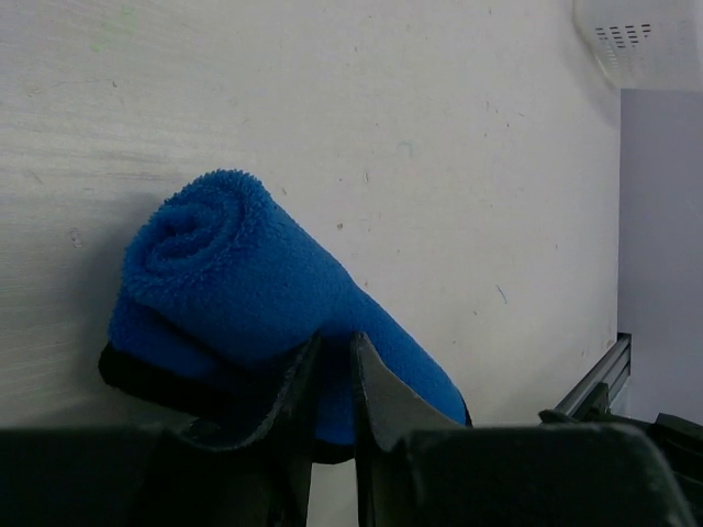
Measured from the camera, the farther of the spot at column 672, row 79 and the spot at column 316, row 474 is the spot at column 672, row 79.
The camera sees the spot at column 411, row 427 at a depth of 72 mm.
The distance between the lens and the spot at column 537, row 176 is 369 mm.
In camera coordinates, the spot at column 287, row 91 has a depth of 163 mm.
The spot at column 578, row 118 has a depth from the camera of 460 mm.
